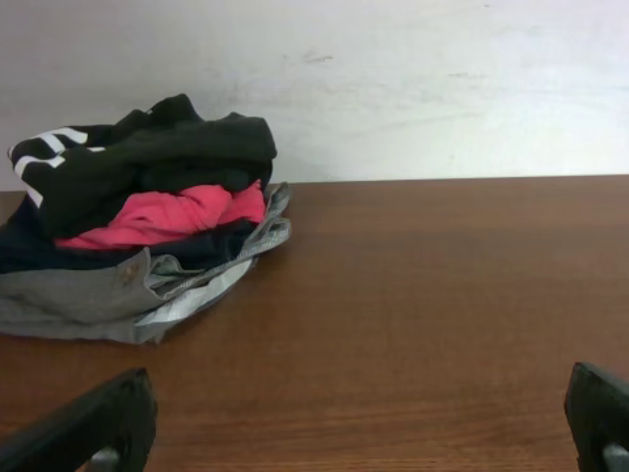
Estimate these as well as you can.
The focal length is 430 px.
(1) Sideways distance, fingertips to the black fabric at column 167, row 151?
Solution: left by 17.3 cm
(2) Find the depth of the black fabric at column 167, row 151.
Solution: 37.2 cm
